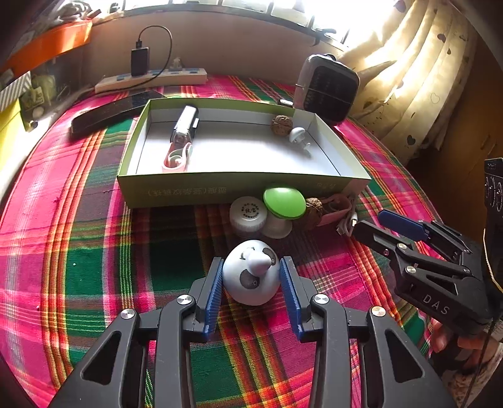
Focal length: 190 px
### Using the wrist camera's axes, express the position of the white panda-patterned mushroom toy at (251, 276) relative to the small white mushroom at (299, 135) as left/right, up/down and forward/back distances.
left by 0.061 meters; down by 0.138 meters; back by 0.125 meters

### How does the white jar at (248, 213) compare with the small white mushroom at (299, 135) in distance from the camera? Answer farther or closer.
closer

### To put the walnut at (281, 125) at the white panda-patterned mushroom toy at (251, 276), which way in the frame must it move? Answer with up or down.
down

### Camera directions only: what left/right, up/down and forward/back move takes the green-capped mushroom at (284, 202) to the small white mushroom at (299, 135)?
right by 0.038 meters; up by 0.094 meters; forward by 0.097 meters

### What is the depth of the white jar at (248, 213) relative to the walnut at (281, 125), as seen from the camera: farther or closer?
closer

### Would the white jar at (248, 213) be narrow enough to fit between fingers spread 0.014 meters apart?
no

